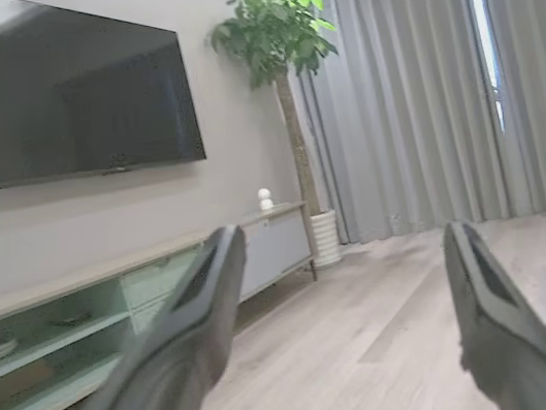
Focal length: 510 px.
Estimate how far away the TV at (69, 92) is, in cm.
215.3
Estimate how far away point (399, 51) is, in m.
3.837
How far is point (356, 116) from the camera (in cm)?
404.1
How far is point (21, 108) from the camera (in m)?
1.879
